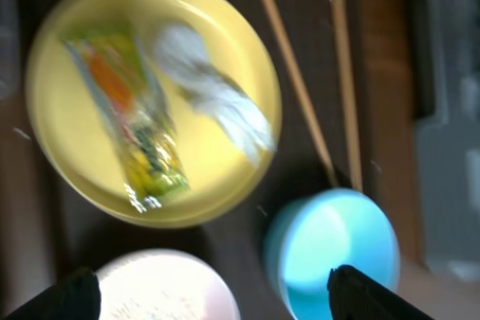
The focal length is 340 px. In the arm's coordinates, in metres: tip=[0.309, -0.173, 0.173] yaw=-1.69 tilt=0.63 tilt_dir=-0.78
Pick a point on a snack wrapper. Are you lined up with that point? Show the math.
Snack wrapper: pixel (105, 46)
Going straight down, the gripper lands at: (119, 216)
Offset right in the image ≈ -0.011 m
Offset up in the image ≈ 0.120 m
Image right, in the arm's axes = (cos(yaw), sin(yaw)) = (cos(-1.69), sin(-1.69)) = (-0.119, -0.993)
Image up, in the arm's axes = (-sin(yaw), cos(yaw)) = (0.993, -0.119)
Move = offset right · image right + offset up · image up = -0.011 · (-0.119, -0.993) + 0.120 · (0.993, -0.119) = (0.120, -0.003) m
New position = tip + move = (0.309, -0.173) + (0.120, -0.003) = (0.429, -0.176) m
Distance to move = √(0.120² + (-0.003)²) = 0.120 m
Lined up (within 0.02 m)? 0.120 ≥ 0.02, so no
